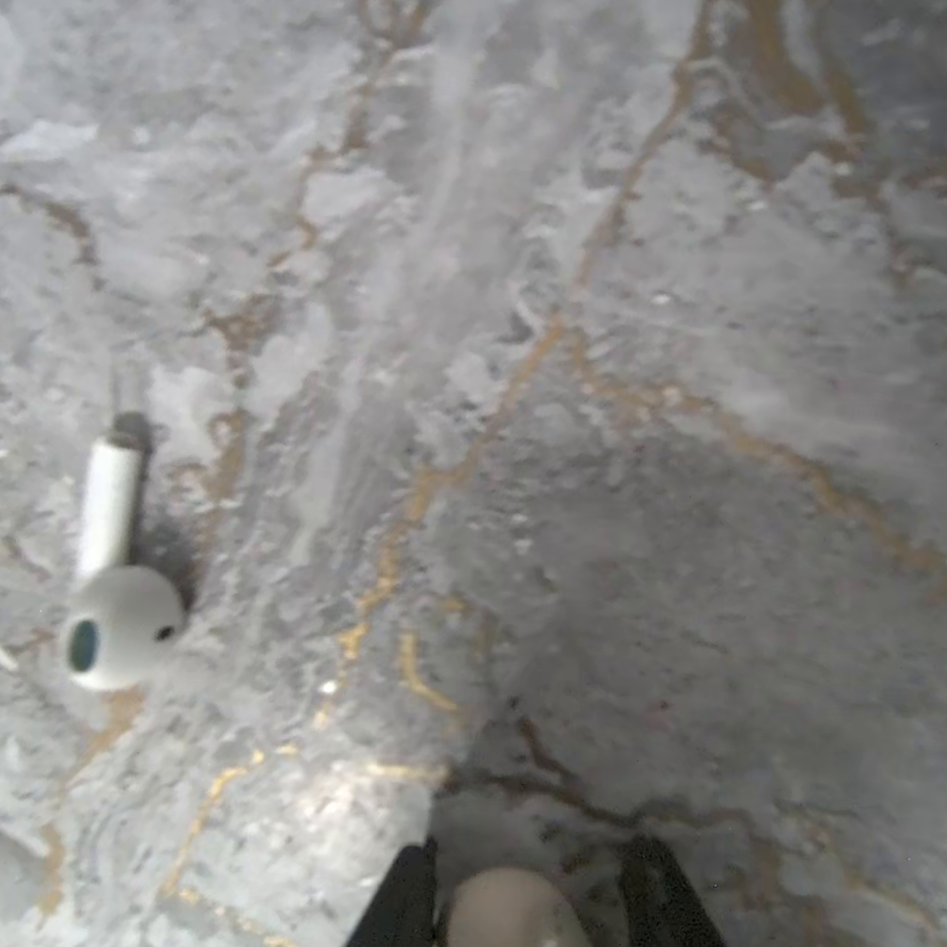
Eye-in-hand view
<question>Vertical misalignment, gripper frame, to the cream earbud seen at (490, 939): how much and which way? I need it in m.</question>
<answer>0.004 m down</answer>
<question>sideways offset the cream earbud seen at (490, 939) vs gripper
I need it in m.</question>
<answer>0.005 m left</answer>
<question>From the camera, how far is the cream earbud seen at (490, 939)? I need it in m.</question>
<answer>0.092 m</answer>
